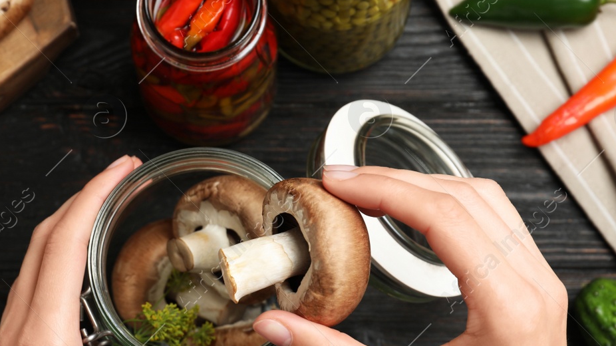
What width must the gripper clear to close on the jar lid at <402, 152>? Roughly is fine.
96 millimetres.
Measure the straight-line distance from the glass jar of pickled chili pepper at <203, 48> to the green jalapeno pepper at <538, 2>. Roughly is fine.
177 millimetres.
